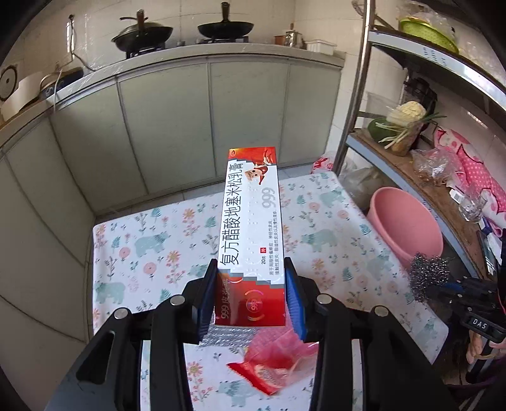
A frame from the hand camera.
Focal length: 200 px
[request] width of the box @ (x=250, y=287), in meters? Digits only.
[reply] 0.038
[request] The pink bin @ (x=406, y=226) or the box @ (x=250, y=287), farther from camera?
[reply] pink bin
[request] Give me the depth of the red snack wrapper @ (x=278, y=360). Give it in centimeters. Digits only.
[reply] 16.8
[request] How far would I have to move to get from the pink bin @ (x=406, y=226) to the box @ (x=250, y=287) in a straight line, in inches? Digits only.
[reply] 21.2
